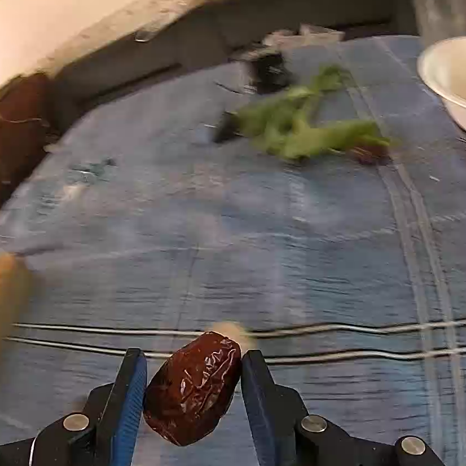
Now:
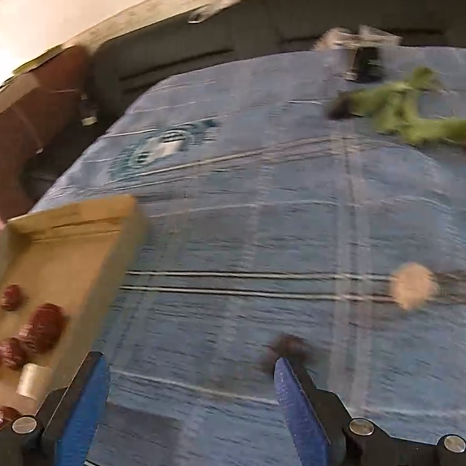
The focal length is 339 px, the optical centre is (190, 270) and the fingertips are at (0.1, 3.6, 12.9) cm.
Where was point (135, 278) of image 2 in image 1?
[15, 330]
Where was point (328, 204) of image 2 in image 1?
[172, 250]
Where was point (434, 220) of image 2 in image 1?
[275, 262]
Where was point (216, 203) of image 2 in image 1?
[85, 253]
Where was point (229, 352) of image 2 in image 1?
[58, 403]
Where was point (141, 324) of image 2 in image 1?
[9, 373]
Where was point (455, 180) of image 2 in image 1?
[327, 203]
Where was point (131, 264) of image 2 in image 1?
[15, 317]
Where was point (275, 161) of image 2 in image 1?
[145, 202]
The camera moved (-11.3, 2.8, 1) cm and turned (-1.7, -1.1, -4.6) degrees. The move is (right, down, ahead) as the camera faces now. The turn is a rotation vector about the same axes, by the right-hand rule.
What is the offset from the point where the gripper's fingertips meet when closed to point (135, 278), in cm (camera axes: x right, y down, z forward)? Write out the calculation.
In image 1: (15, 330)
Lens distortion: too large to triangulate
Estimated depth ≈ 27.6 cm
Right of the camera = (x - centre x) · depth / focal length = (135 - 190) · 27.6 / 339 = -4.5 cm
Down from the camera = (y - centre y) · depth / focal length = (278 - 270) · 27.6 / 339 = 0.7 cm
Offset = (right, down, depth) - fingertips = (-4.5, 0.7, 27.6) - (0.1, 3.6, 12.9) = (-4.6, -2.9, 14.7) cm
Between the fingers? no
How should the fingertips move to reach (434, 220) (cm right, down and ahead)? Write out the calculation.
In image 1: (275, 262)
Lens distortion: too large to triangulate
Estimated depth ≈ 19.3 cm
Right of the camera ≈ 17.3 cm
Down from the camera ≈ -3.6 cm
Offset = (right, down, depth) - fingertips = (17.3, -3.6, 19.3) - (0.1, 3.6, 12.9) = (17.2, -7.2, 6.4) cm
Between the fingers? no
